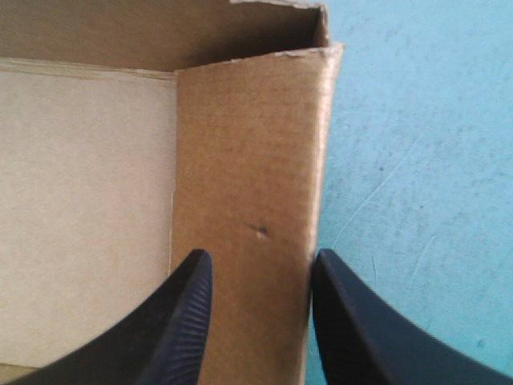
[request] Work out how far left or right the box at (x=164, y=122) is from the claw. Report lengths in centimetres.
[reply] I need to move sideways to line up with the box at (x=164, y=122), and the move is 5.2 centimetres to the left.
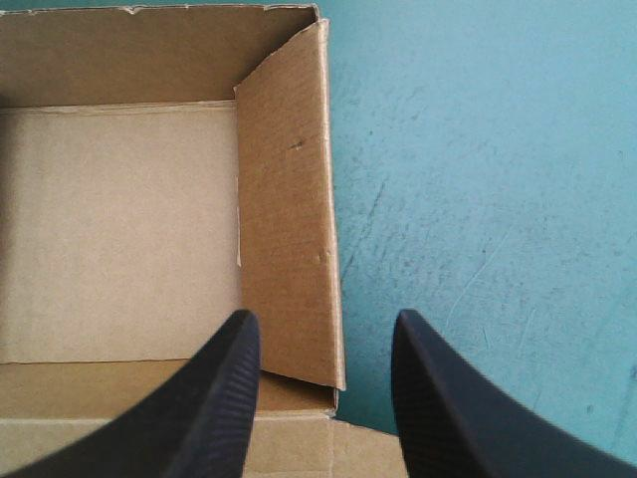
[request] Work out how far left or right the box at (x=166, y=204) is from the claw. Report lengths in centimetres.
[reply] I need to move sideways to line up with the box at (x=166, y=204), and the move is 10.2 centimetres to the left.
